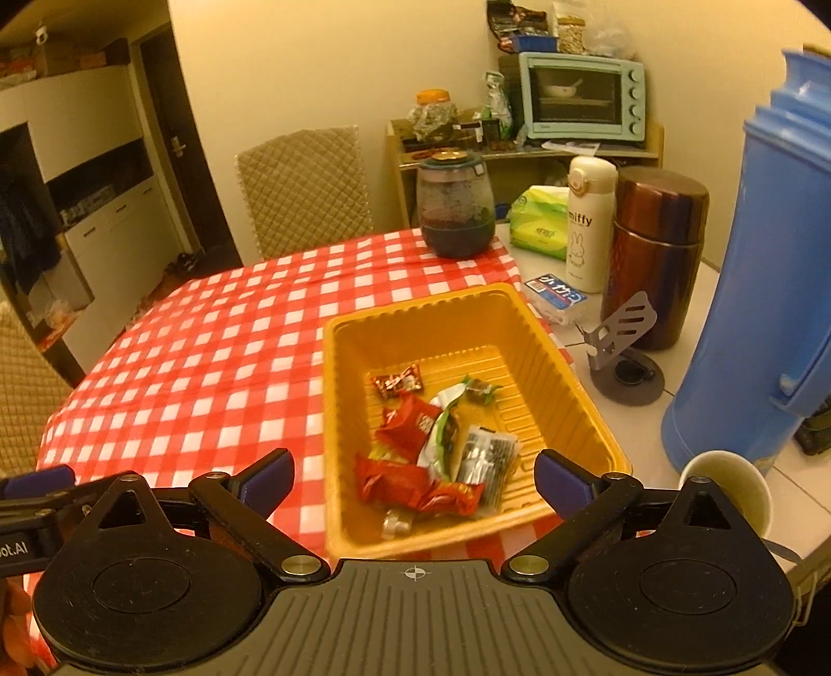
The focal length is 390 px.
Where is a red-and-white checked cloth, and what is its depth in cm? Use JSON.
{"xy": [214, 381], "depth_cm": 47.6}
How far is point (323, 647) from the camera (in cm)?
3.9
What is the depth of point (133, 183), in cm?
223.3
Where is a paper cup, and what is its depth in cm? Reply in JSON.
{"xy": [737, 477], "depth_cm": 21.1}
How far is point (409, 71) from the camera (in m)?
1.116
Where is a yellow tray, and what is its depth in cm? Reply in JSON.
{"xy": [483, 332], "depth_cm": 44.2}
